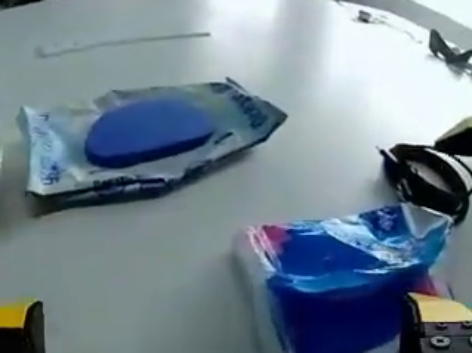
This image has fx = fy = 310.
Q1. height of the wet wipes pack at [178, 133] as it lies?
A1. It stands 25 mm high.

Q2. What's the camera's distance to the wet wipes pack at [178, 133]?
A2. About 256 mm.

